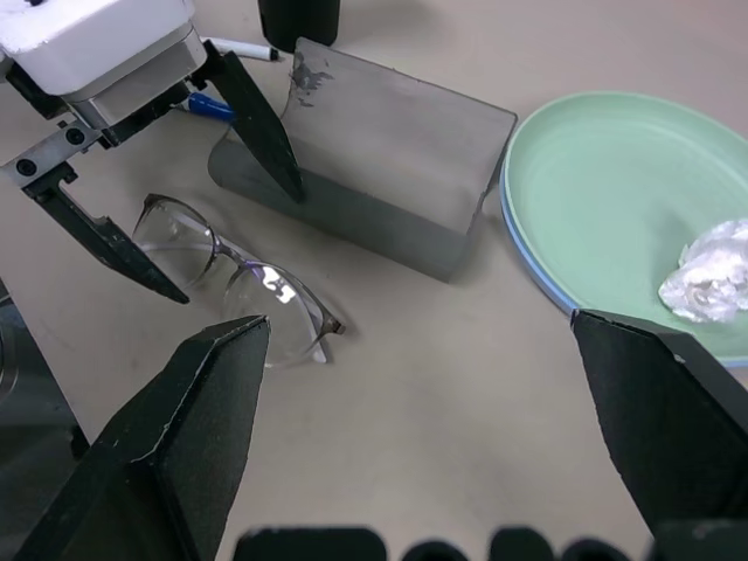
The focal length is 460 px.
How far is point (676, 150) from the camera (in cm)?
29.2
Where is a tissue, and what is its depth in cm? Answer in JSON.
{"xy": [707, 281], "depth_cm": 21.5}
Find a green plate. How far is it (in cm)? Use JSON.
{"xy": [608, 200], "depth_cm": 27.4}
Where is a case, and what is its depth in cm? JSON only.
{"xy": [387, 171], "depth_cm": 25.3}
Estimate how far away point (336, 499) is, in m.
0.192
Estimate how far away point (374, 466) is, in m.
0.199
